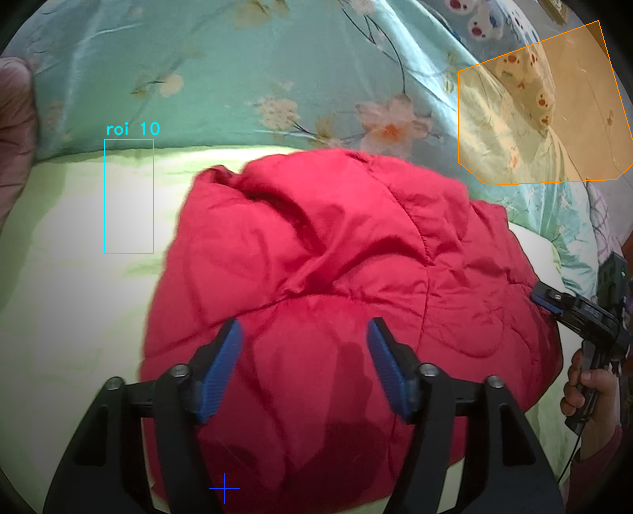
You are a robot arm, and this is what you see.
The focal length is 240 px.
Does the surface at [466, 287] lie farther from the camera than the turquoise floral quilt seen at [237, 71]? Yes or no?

No.

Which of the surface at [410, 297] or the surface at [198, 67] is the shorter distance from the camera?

Going with the surface at [410, 297].

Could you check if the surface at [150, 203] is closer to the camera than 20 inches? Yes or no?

Yes.

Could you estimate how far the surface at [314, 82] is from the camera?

Maybe 9.1 inches.

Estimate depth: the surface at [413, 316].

About 5.9 inches from the camera.

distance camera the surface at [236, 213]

Roughly 6.4 inches.

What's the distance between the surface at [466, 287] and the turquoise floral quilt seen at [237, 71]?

Around 12.7 inches.

